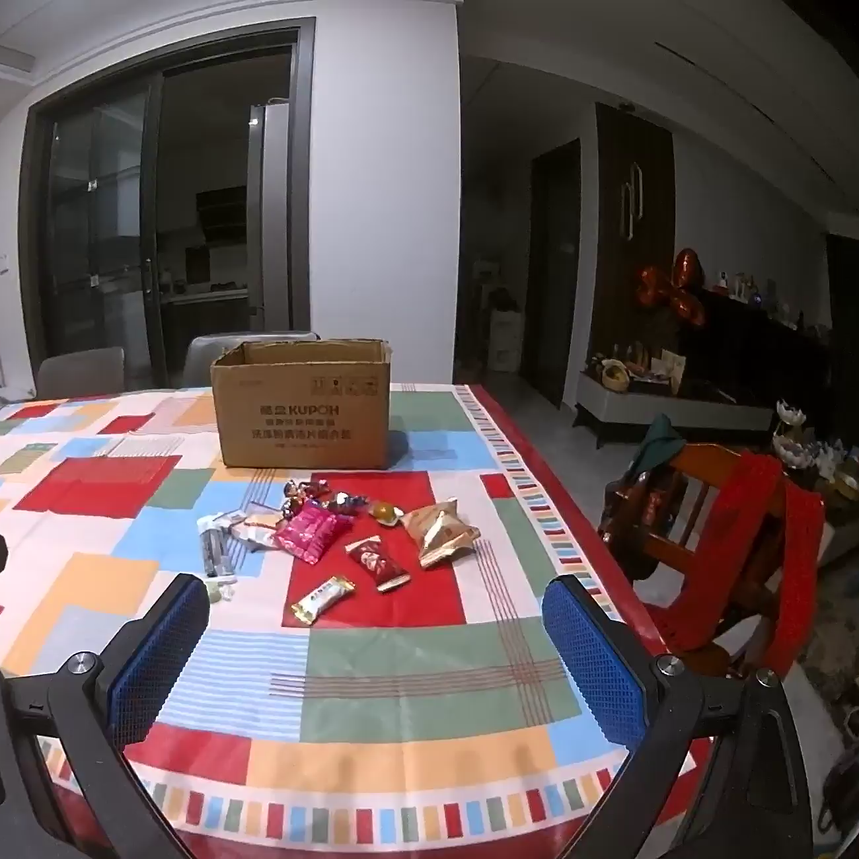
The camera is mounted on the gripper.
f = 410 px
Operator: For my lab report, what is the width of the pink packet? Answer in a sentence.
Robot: That'd be about 60 millimeters.
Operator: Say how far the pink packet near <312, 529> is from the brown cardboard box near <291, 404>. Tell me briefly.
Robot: Around 179 millimeters, point to point.
